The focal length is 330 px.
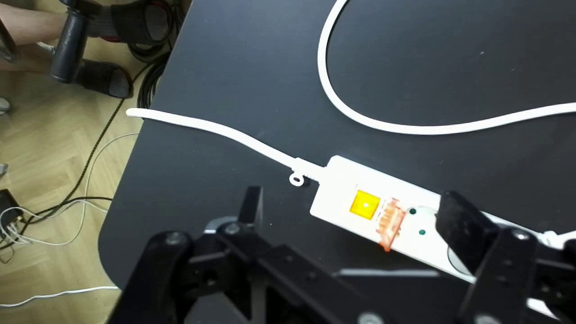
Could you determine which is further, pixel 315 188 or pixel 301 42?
pixel 315 188

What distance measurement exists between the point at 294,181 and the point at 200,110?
11.7cm

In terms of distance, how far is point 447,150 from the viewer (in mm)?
275

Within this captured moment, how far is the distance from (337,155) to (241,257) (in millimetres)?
208

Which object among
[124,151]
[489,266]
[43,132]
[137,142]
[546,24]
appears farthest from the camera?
[43,132]

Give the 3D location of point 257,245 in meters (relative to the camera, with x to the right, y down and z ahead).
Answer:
(-0.010, 0.026, 0.105)

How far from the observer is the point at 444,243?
0.26 meters

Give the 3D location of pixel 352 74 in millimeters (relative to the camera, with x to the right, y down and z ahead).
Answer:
(54, -76, 283)

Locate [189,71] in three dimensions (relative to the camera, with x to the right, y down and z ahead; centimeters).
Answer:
(-9.8, -9.0, 32.1)

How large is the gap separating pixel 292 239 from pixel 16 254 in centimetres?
179.7

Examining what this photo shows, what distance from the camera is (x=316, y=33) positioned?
0.932 feet

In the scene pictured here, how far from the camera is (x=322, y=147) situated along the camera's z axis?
0.30 m

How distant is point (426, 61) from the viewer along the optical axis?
0.875ft

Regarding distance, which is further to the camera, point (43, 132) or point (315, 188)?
point (43, 132)

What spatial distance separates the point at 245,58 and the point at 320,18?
0.07m

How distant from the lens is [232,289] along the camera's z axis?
116 millimetres

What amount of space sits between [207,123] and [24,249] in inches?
67.23

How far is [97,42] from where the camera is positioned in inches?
46.78

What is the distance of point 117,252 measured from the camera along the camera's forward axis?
0.38 meters

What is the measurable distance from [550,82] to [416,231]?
15.0 cm

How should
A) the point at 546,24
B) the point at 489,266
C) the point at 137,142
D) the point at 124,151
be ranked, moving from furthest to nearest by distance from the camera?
the point at 124,151
the point at 137,142
the point at 546,24
the point at 489,266

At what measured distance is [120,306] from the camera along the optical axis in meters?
0.08

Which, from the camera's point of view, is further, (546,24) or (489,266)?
(546,24)
